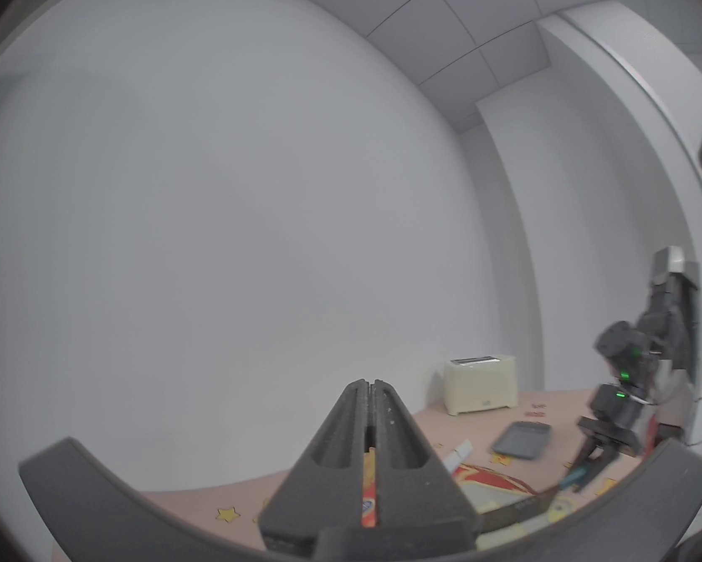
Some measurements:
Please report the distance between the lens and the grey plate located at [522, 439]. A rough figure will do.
330 mm, roughly.
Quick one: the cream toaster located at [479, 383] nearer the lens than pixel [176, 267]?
No
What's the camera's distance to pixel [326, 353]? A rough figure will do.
496 mm or so.
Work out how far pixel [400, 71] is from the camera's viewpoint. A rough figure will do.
Close to 1343 mm.
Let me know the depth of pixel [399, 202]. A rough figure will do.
Close to 826 mm.
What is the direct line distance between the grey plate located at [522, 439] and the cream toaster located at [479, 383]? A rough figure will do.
Straight line: 268 mm.
